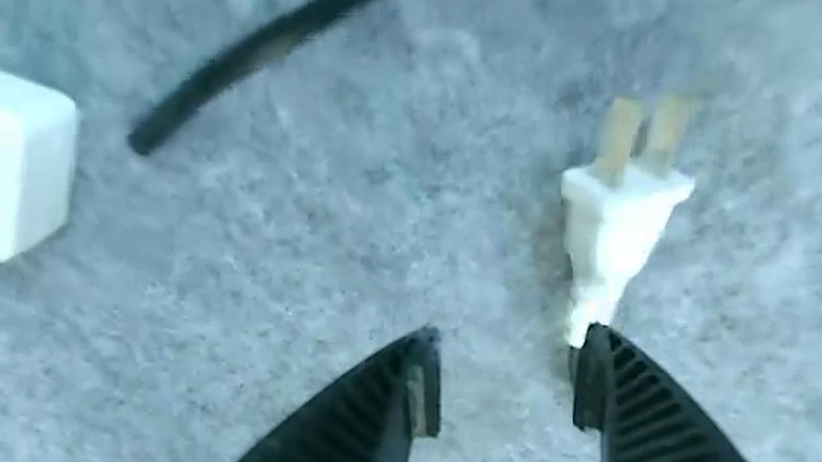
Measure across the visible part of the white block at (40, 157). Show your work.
Physical size: about 3.0 cm
Opposite edges: (40, 85), (40, 242)
Apparent size = 242 - 85 = 157 px
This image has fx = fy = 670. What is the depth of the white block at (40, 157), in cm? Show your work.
Depth = focal length * physical size / apparent size = 670 * 3.0 / 157 = 12.8 cm
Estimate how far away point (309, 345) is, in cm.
15.0
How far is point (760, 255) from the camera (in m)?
0.140
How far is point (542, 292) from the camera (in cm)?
14.4
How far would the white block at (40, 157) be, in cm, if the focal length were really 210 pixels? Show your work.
Depth = focal length * physical size / apparent size = 210 * 3.0 / 157 = 4.0 cm
